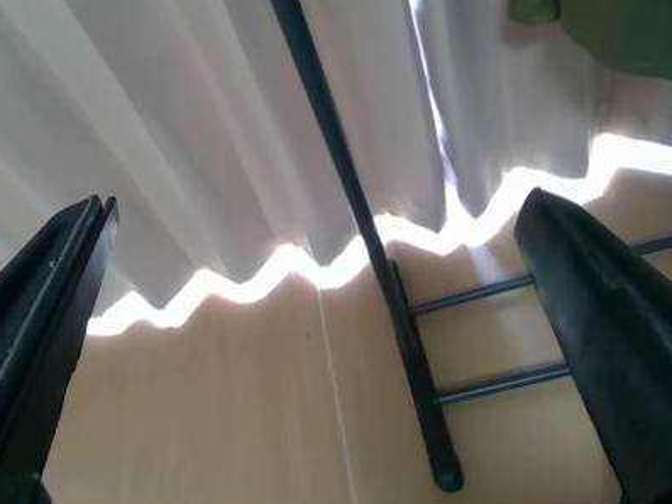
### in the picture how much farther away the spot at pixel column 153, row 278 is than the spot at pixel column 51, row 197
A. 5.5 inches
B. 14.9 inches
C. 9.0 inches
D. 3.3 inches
C

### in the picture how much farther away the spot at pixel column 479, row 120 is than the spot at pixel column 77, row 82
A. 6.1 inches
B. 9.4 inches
A

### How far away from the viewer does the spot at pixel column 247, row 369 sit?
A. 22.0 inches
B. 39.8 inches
B

